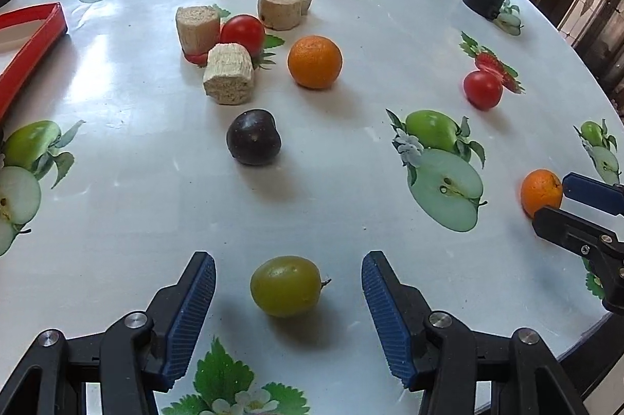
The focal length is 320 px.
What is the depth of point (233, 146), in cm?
15.2
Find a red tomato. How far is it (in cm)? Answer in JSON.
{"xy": [242, 33], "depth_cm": 18.7}
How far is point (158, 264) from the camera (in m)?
0.130
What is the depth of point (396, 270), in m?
0.144
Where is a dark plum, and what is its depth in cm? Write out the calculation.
Location: (253, 136)
Opposite edges: (243, 111), (261, 166)
Size in the image = sqrt((261 - 243)^2 + (166 - 111)^2) = 58 px
Actual size ≈ 2.9 cm
Distance from the camera = focal length * actual size / size in the image = 320 * 2.9 / 58 = 16.0 cm
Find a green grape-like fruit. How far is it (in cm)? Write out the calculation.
Location: (286, 285)
Opposite edges: (254, 301), (319, 271)
Size in the image = sqrt((319 - 254)^2 + (301 - 271)^2) = 72 px
Actual size ≈ 2.7 cm
Distance from the camera = focal length * actual size / size in the image = 320 * 2.7 / 72 = 12.0 cm
